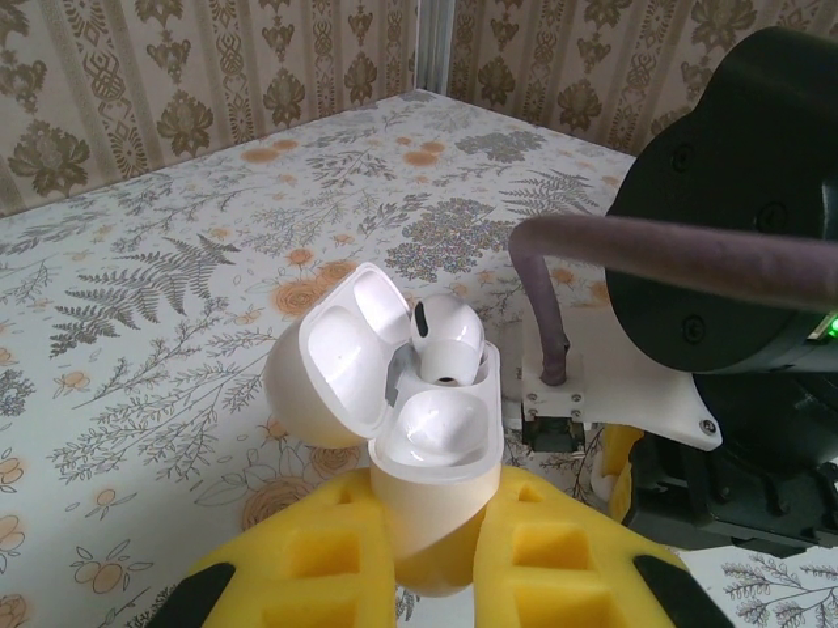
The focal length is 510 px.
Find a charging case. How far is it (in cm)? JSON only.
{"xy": [345, 386], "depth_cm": 7.6}
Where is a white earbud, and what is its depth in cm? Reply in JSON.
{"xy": [447, 330], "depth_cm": 10.3}
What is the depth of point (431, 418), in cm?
8.8
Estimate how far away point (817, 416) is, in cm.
15.8
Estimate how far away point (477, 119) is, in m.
0.713
